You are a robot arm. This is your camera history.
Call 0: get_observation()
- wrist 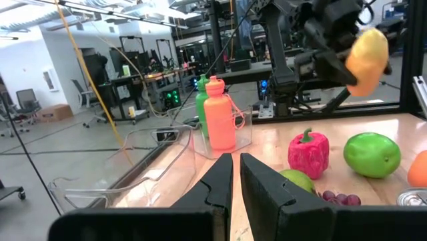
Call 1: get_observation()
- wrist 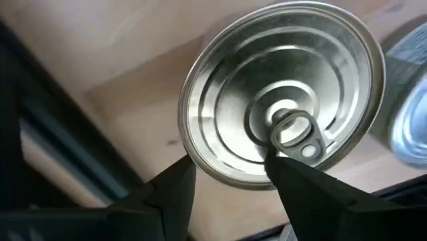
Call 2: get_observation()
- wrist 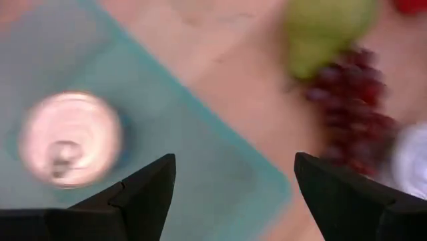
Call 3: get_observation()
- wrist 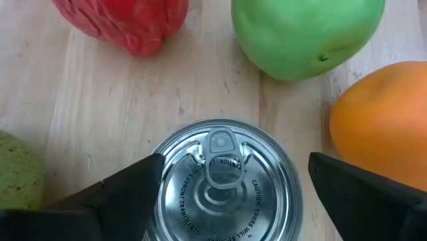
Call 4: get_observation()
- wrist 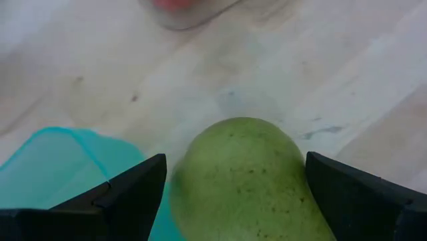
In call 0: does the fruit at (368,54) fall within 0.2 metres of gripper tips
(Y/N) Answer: N.
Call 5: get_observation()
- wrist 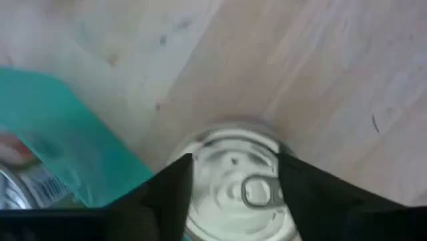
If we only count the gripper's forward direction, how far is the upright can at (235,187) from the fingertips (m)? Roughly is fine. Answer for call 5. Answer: 0.06
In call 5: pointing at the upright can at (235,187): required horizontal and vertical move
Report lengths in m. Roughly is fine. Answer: 0.01 to the right and 0.06 down
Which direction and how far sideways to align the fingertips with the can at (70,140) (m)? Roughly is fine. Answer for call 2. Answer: 0.13 to the left
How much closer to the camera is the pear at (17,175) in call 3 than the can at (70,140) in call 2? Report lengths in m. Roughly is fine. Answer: 0.09
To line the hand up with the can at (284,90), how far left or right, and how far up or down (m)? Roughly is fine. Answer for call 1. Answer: 0.02 to the right and 0.03 up
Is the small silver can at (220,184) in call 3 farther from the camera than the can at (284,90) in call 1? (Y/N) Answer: Y.
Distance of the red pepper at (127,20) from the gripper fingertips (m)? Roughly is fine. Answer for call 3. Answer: 0.08
